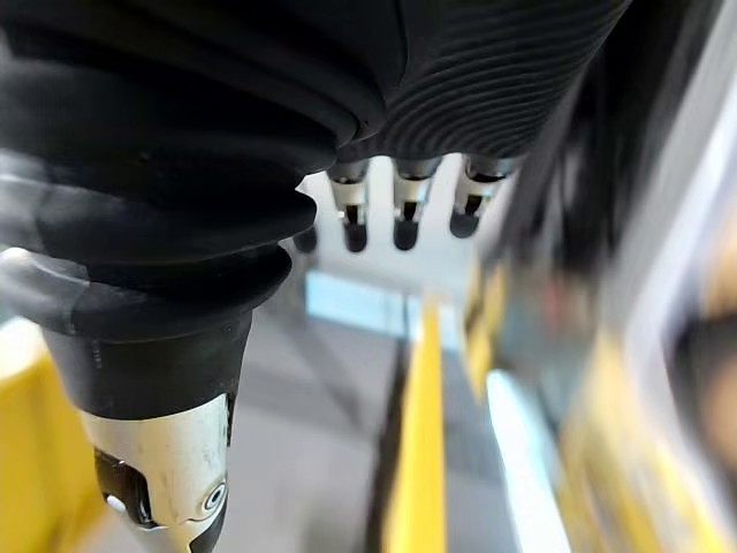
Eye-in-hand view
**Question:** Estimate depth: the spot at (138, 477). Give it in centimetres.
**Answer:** 7.1 cm.

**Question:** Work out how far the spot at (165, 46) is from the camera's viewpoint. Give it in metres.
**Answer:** 0.042 m.

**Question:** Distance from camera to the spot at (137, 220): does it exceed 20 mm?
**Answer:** Yes.

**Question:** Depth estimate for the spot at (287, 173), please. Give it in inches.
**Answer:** 2.6 in.

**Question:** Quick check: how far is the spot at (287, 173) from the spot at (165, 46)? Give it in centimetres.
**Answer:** 2.7 cm.

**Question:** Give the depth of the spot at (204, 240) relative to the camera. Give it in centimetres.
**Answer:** 5.2 cm.

